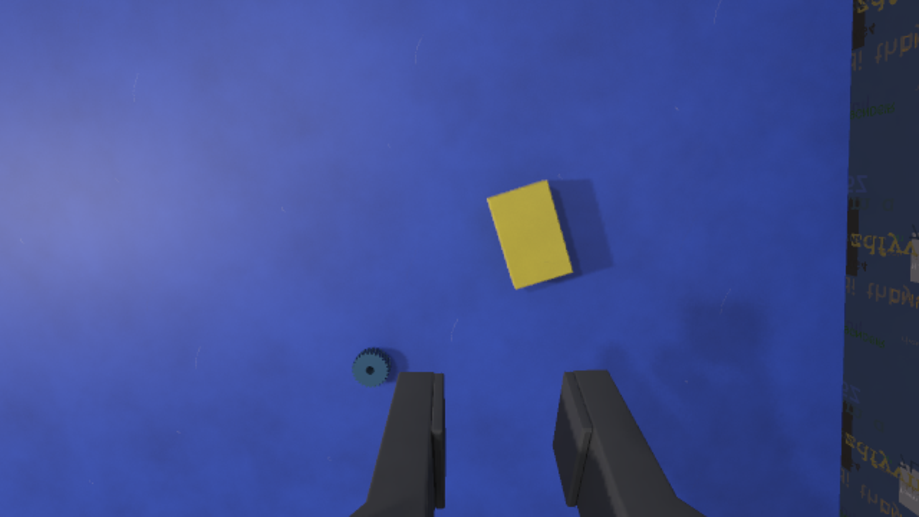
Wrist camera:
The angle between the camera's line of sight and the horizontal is 80°.
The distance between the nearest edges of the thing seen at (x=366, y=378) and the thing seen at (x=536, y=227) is 10.3 cm.
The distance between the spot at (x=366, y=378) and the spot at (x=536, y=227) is 15.7 cm.
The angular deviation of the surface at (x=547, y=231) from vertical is 90°.
